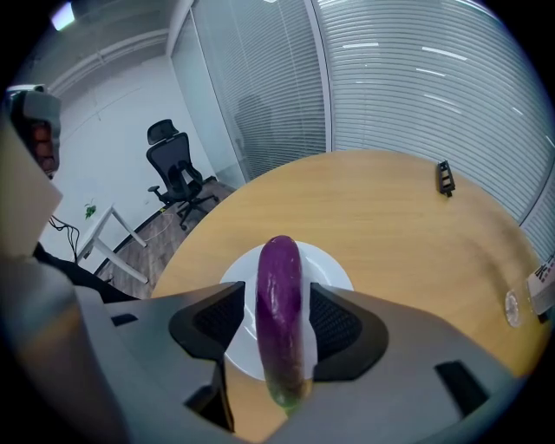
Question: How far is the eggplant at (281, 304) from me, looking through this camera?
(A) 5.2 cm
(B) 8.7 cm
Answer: (B)

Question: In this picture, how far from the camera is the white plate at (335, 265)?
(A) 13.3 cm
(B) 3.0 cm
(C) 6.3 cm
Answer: (A)

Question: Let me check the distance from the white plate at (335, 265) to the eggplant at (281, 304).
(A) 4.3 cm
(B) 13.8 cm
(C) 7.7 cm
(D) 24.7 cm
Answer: (C)

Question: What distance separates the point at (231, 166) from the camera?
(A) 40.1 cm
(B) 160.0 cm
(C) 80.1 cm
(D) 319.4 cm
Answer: (B)

